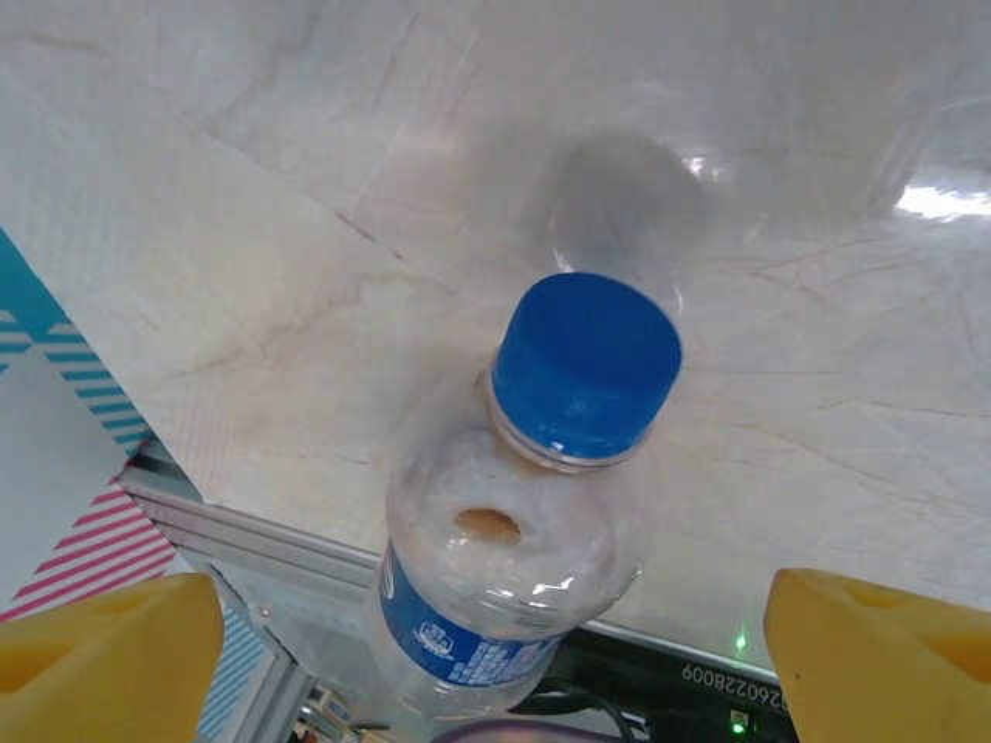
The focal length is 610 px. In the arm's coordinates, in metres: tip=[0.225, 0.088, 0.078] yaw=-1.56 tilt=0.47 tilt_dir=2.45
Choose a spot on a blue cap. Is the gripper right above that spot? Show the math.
Blue cap: pixel (586, 364)
Spot straight below the gripper: (536, 465)
Gap right in the picture ≈ 0.006 m
Gap up in the picture ≈ 0.023 m
Picture right, in the arm's axes = (cos(yaw), sin(yaw)) = (cos(-1.56), sin(-1.56)) = (0.011, -1.000)
Picture up, in the arm's axes = (-sin(yaw), cos(yaw)) = (1.000, 0.011)
Move = gap right × picture right + gap up × picture up = 0.006 × (0.011, -1.000) + 0.023 × (1.000, 0.011) = (0.023, -0.006) m
Goal = tip + move = (0.225, 0.088) + (0.023, -0.006) = (0.248, 0.082) m
Distance to move = √(0.023² + (-0.006)²) = 0.024 m
Lined up (within 0.02 m)? 0.024 ≥ 0.02, so no
